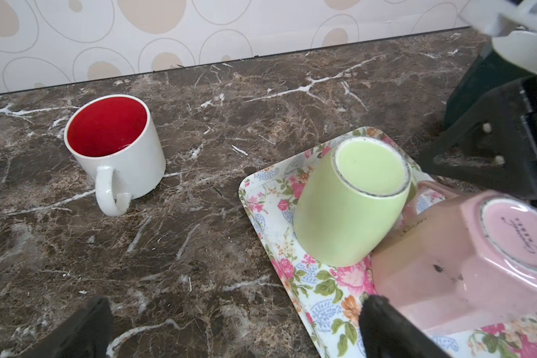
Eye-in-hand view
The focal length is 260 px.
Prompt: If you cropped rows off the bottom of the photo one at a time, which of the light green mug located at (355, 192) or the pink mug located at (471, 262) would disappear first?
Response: the pink mug

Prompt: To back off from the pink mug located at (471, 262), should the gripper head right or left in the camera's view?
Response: left

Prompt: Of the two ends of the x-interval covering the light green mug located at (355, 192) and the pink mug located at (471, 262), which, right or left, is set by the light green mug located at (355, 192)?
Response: left

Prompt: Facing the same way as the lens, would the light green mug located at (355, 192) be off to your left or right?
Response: right

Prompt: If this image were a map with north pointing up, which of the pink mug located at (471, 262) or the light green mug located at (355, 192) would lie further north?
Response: the light green mug

